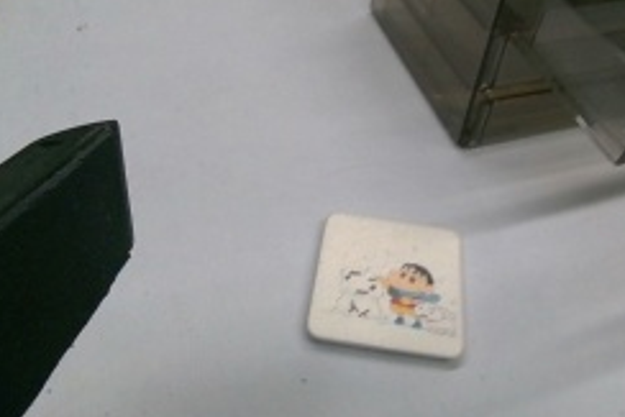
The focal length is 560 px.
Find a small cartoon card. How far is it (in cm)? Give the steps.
Pixel: (385, 305)
Edges: (317, 274), (461, 296)
Size in the image = sqrt((461 - 317)**2 + (296 - 274)**2) = 146 px
True size ~ 5.8 cm
Depth = focal length * true size / size in the image = 560 * 5.8 / 146 = 22.2 cm
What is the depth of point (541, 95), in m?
0.274
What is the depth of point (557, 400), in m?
0.197
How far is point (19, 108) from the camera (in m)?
0.276
